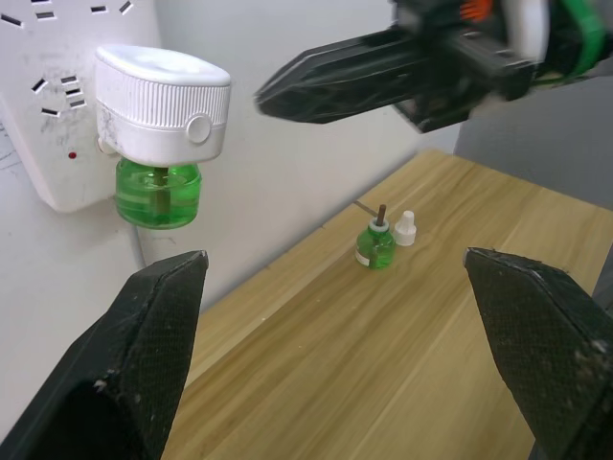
Prompt: How far away from the viewer does the spot at [23, 178] sit? Answer in a sentence.
Response: The spot at [23, 178] lies at roughly 20.6 cm from the camera.

Prompt: Quick one: the spot at [94, 350] or the spot at [359, 358], which is farther out from the camera? Answer in a sentence.
Response: In terms of distance to the camera, between the spot at [359, 358] and the spot at [94, 350] the larger belongs to the spot at [359, 358].

Prompt: depth of the spot at [495, 84]
Answer in a sentence.
Response: The spot at [495, 84] is at a depth of 12.8 cm.

Prompt: What depth does the camera see the spot at [586, 226] at? Answer in a sentence.
Response: In camera coordinates, the spot at [586, 226] has a depth of 50.0 cm.

